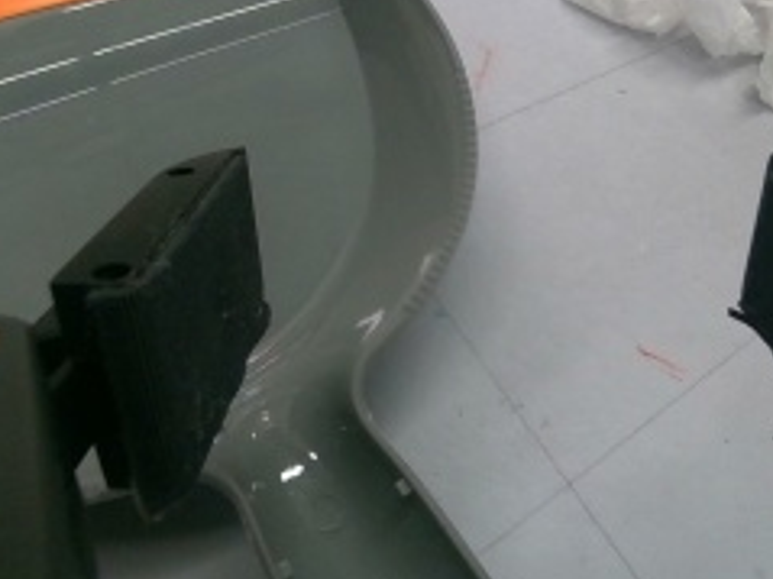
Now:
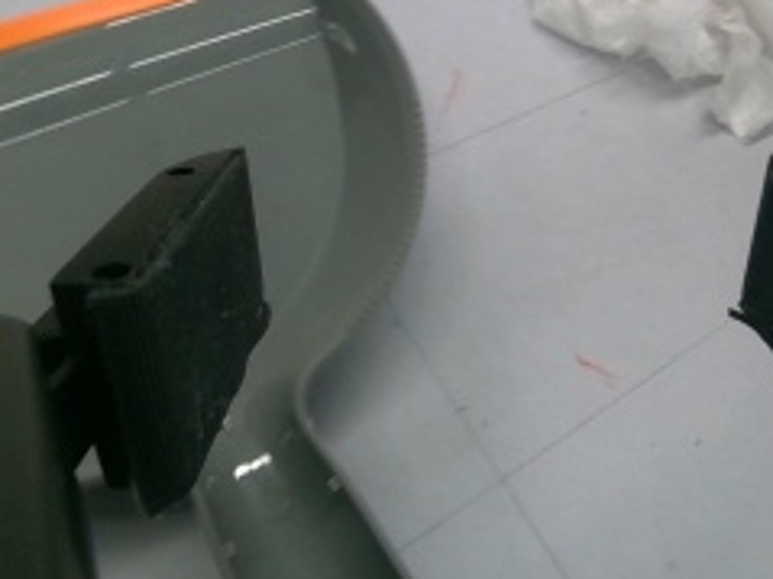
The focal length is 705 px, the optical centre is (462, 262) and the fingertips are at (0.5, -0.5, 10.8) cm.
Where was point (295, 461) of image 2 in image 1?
[353, 463]
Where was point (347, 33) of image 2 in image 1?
[370, 10]
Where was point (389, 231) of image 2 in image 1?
[431, 215]
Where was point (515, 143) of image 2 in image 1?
[554, 123]
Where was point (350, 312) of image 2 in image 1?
[399, 301]
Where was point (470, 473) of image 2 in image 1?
[533, 477]
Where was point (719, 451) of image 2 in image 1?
out of view
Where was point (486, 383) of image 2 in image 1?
[542, 377]
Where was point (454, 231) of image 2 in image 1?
[496, 214]
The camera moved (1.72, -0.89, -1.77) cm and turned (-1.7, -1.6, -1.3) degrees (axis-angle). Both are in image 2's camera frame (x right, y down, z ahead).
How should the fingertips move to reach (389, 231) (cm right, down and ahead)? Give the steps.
Match in image 1: (431, 215)
Lens distortion: small
Corrected for the turn = (431, 215) rotated by (1.7, 1.6, 1.3) degrees = (452, 194)
Parallax in x = 452 - 389 = 63 px
Pixels from centre = 452 - 462 = -10 px
Depth = (focal length · move right - pixels from centre · move ahead) / parallax = (705 · 1.72 - (-10) · (-1.77)) / 63 = (1212.6 - 17.7) / 63 = 1194.9 / 63 = 19.0 cm
Right of the camera = (x - centre x) · depth / focal length = (389 - 462) · 19.0 / 705 = -2.0 cm
Down from the camera = (y - centre y) · depth / focal length = (231 - 262) · 19.0 / 705 = -0.8 cm
Offset = (right, down, depth) - fingertips = (-2.0, -0.8, 19.0) - (0.5, -0.5, 10.8) = (-2.5, -0.3, 8.2) cm
Would the fingertips close on that exact spot? no
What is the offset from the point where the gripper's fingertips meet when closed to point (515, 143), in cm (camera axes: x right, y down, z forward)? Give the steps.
Match in image 1: (554, 123)
Lens distortion: small
Corrected for the turn = (554, 123) rotated by (1.7, 1.6, 1.3) degrees = (578, 103)
Parallax in x = 578 - 515 = 63 px
Pixels from centre = 578 - 462 = 116 px
Depth = (focal length · move right - pixels from centre · move ahead) / parallax = (705 · 1.72 - 116 · (-1.77)) / 63 = (1212.6 - (-205.32)) / 63 = 1417.92 / 63 = 22.5 cm
Right of the camera = (x - centre x) · depth / focal length = (515 - 462) · 22.5 / 705 = 1.7 cm
Down from the camera = (y - centre y) · depth / focal length = (143 - 262) · 22.5 / 705 = -3.8 cm
Offset = (right, down, depth) - fingertips = (1.7, -3.8, 22.5) - (0.5, -0.5, 10.8) = (1.2, -3.3, 11.7) cm
Would the fingertips close on that exact spot? no
